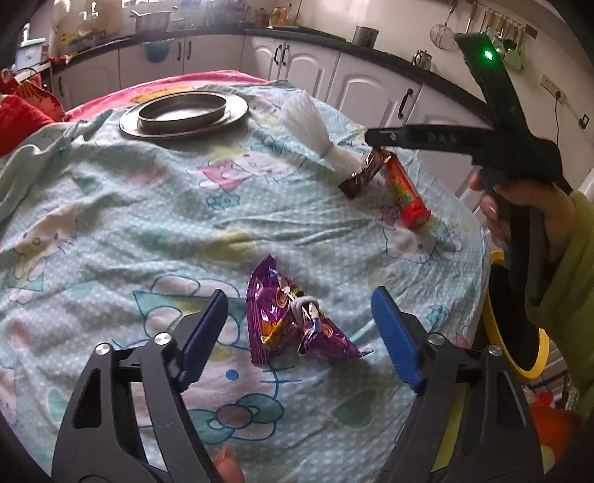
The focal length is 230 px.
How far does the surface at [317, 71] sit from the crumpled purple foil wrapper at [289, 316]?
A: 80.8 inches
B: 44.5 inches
B
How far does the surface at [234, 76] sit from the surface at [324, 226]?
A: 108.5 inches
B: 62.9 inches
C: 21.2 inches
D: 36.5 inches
C
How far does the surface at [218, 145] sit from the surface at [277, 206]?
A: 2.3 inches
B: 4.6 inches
B
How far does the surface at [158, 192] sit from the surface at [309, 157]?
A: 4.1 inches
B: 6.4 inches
B
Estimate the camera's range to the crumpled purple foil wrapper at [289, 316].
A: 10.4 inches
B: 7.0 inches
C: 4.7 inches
C
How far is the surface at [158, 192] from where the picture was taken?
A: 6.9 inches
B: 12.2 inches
A
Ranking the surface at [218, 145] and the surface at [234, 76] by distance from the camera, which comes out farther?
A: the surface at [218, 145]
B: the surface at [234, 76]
B
